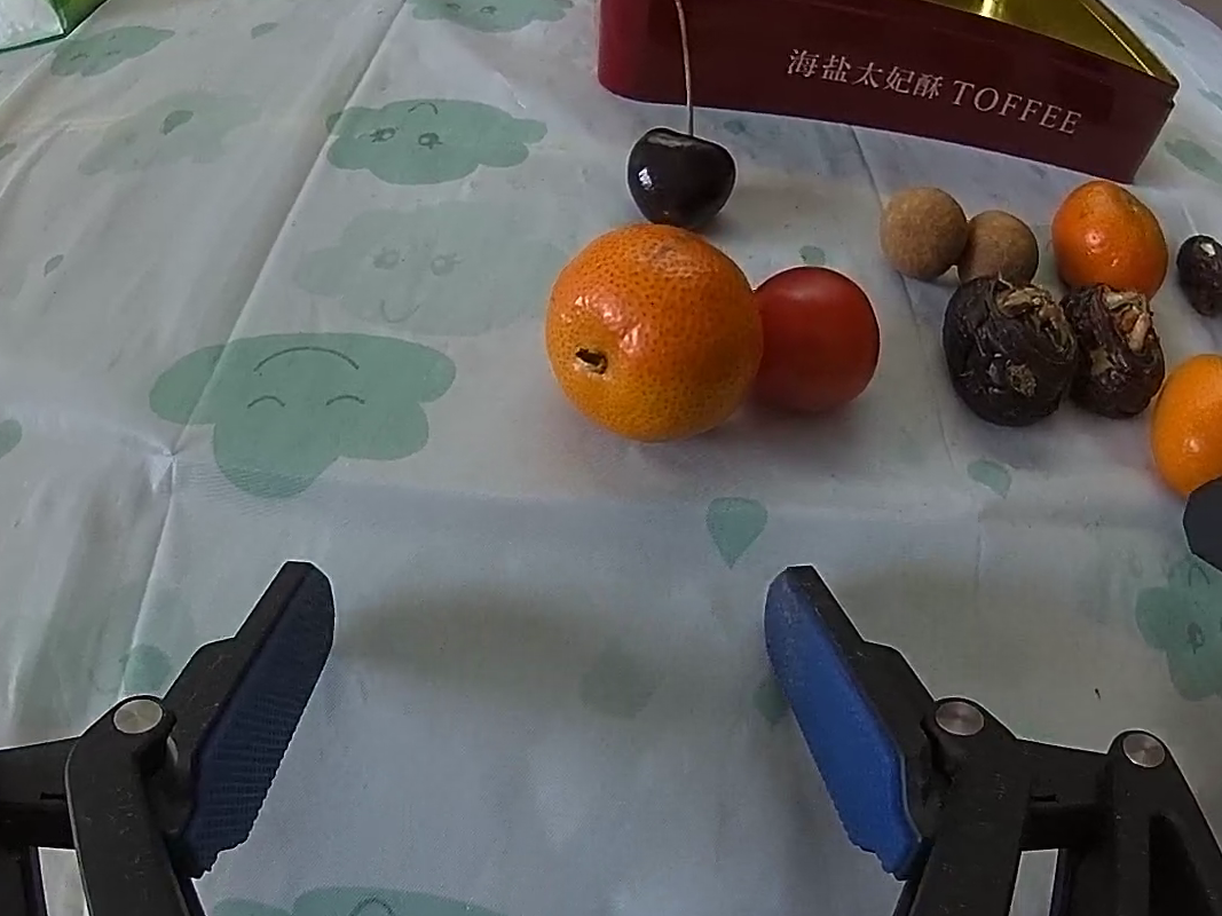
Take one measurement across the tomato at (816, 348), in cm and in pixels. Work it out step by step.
True size ≈ 3.1 cm
Edges: (815, 415), (818, 267)
Size in the image = √((818 - 815)² + (415 - 267)²) = 148 px
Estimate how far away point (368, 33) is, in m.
0.243
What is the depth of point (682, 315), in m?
0.119
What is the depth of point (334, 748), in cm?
10.7
